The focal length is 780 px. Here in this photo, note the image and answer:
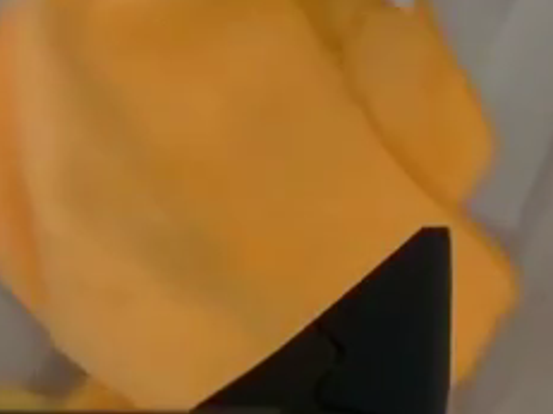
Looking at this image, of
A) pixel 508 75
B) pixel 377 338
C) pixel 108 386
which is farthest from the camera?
pixel 508 75

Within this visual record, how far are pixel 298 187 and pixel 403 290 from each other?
0.23 m

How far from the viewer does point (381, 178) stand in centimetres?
31.1

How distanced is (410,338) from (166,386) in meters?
0.22

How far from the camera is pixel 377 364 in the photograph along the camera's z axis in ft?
0.22

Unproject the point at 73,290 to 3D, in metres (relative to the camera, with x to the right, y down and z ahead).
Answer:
(-0.064, 0.027, 0.279)

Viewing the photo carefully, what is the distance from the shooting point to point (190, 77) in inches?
11.98

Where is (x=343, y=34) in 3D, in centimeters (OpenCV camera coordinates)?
(2.8, -7.1, 31.9)

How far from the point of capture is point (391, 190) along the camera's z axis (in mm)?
311

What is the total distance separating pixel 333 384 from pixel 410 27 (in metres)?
0.28

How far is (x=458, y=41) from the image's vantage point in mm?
333

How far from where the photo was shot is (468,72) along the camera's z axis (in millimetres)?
329

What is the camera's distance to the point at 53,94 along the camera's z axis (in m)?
0.29

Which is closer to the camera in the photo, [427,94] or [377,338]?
[377,338]

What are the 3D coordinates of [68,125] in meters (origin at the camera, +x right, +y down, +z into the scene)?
(-0.069, -0.029, 0.289)

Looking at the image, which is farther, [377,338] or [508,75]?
[508,75]

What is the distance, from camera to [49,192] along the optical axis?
28.2 cm

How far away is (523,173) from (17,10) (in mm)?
206

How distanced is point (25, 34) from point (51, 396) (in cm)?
12.4

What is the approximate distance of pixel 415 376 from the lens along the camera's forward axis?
69 millimetres

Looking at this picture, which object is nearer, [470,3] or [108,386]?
[108,386]

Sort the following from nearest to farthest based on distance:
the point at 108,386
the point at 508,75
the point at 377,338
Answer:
the point at 377,338, the point at 108,386, the point at 508,75

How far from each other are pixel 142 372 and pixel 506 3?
21.7 centimetres
